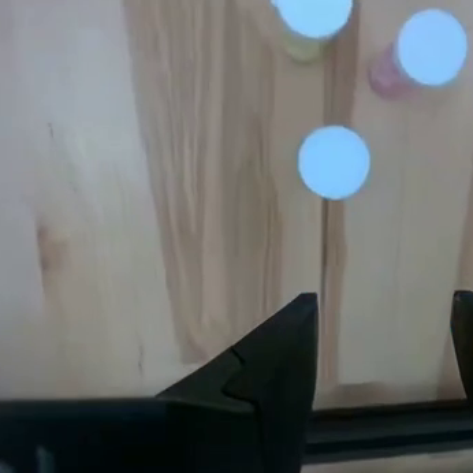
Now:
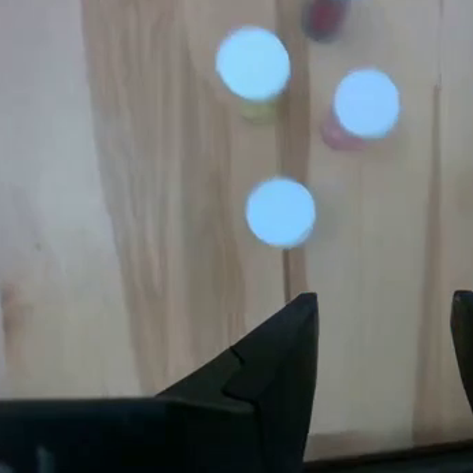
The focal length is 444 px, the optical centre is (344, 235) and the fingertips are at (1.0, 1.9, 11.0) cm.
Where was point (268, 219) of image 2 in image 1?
[320, 171]
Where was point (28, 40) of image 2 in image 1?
out of view
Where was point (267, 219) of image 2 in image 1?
[319, 171]
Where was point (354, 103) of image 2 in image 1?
[418, 47]
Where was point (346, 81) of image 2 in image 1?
[411, 22]
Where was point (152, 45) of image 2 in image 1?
out of view
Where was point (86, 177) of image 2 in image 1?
[122, 114]
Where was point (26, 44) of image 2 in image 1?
out of view
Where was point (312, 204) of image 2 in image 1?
[367, 156]
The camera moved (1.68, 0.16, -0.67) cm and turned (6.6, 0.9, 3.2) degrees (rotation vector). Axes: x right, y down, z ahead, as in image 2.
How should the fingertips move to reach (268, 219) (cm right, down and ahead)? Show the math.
In image 1: (320, 171)
Lens distortion: small
Corrected for the turn = (320, 171) rotated by (-6.6, -0.9, -3.2) degrees = (311, 224)
Parallax in x = 311 - 268 = 43 px
Pixels from centre = 311 - 344 = -33 px
Depth = (focal length × move right - pixels from centre × move ahead) / parallax = (444 × 1.68 - (-33) × (-0.67)) / 43 = (745.92 - 22.11) / 43 = 723.81 / 43 = 16.8 cm
Right of the camera = (x - centre x) × depth / focal length = (268 - 344) × 16.8 / 444 = -2.9 cm
Down from the camera = (y - centre y) × depth / focal length = (219 - 235) × 16.8 / 444 = -0.6 cm
From the fingertips = (right, down, depth) - fingertips = (-2.9, -0.6, 16.8) - (1.0, 1.9, 11.0) = (-3.9, -2.5, 5.8) cm
If I closed now, would that point be between the fingertips? no
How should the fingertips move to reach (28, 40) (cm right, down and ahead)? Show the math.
In image 1: out of view, so can't triangulate
Depth by eye ≈ 19.9 cm
Right of the camera ≈ -14.4 cm
Down from the camera ≈ -8.9 cm
From the fingertips = (right, down, depth) - fingertips = (-14.4, -8.9, 19.9) - (1.0, 1.9, 11.0) = (-15.4, -10.8, 8.9) cm
If I closed now, would that point be between the fingertips? no
